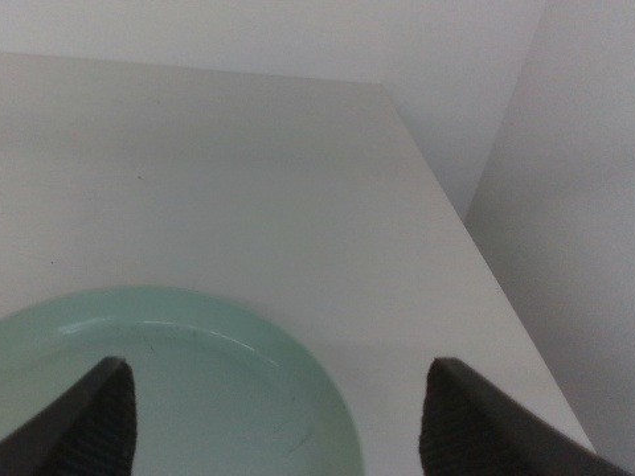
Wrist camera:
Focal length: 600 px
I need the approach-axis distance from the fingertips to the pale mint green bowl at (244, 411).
12.1 cm.
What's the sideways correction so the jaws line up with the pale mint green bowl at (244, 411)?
Left by 1.0 cm.
